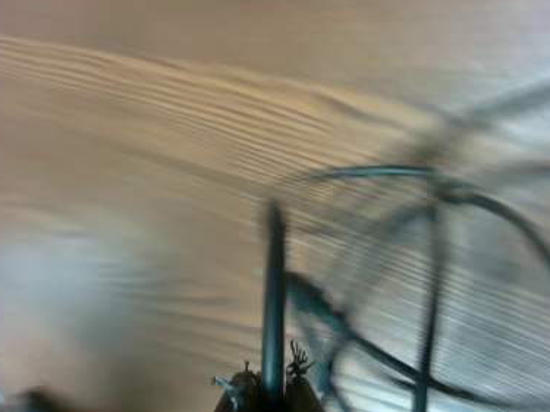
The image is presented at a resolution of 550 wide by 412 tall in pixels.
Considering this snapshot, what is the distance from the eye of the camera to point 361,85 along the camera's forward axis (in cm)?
29.4

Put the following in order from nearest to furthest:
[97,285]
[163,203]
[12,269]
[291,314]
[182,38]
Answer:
[291,314]
[182,38]
[163,203]
[97,285]
[12,269]

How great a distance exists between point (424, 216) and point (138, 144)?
9.68 inches

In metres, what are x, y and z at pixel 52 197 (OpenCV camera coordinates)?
(-0.223, -0.009, 0.479)

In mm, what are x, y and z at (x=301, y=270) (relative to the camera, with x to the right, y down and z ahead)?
(18, 45, 328)

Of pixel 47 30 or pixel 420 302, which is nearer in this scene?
pixel 420 302

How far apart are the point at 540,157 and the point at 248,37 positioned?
0.666 feet

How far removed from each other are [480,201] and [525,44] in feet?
0.274

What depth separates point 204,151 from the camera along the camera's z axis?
367 mm

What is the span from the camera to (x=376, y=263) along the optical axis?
298 millimetres

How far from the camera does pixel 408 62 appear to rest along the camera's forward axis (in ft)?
0.910

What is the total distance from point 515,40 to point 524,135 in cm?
4.9

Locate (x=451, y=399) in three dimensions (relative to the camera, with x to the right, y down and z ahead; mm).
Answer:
(106, 116, 279)

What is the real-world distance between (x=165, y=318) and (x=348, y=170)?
211mm

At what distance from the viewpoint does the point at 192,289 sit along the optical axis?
15.19 inches

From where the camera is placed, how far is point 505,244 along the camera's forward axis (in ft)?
0.841

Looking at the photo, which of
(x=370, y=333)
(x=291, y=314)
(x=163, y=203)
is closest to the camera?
(x=370, y=333)

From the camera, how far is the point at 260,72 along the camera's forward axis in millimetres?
333

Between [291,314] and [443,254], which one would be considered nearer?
[443,254]

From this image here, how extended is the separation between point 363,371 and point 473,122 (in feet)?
0.559

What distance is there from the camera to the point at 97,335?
0.459m

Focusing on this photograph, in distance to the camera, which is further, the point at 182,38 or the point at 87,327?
the point at 87,327

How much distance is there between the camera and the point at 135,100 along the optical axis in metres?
0.403
